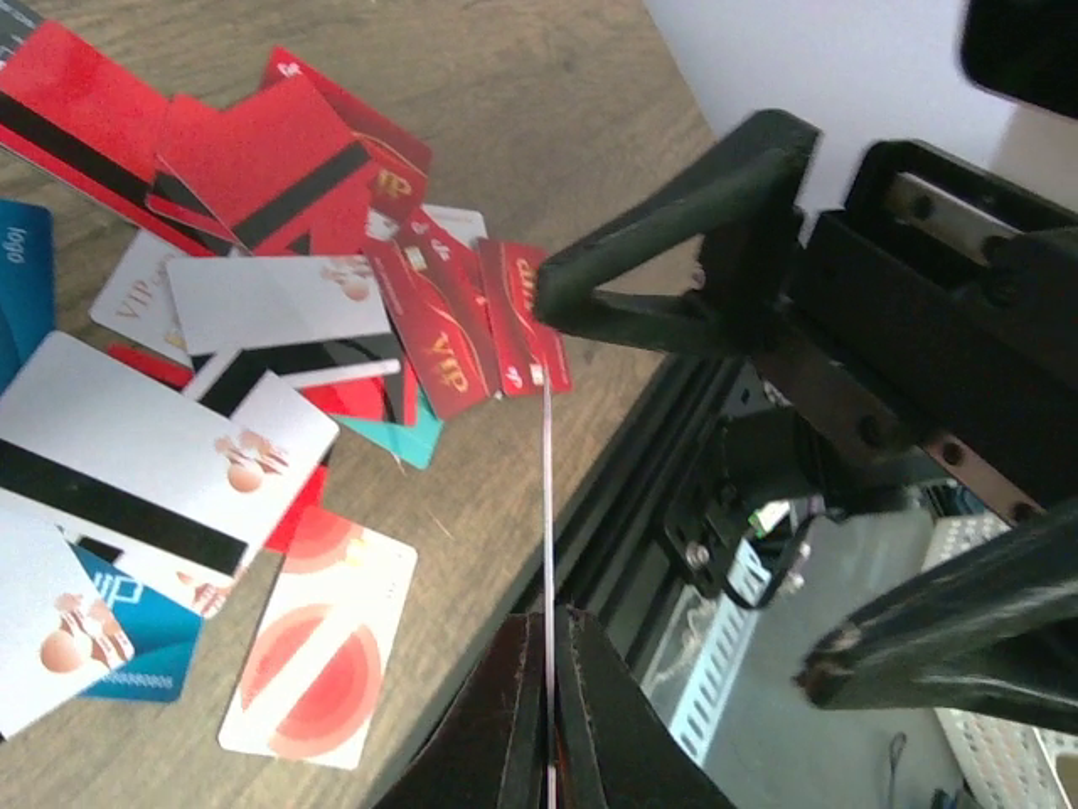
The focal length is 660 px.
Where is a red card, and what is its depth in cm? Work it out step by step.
Position in the image: (529, 346)
Edges: (511, 243), (538, 392)
Span in the image = √((538 − 511)² + (392 − 243)²) = 151 px
Physical span ≈ 8.5 cm
Distance from the camera = focal length × physical span ÷ span in the image = 660 × 8.5 ÷ 151 = 37.2 cm
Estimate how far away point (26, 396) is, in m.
0.200
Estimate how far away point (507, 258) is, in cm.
36.2
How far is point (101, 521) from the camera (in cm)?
20.6
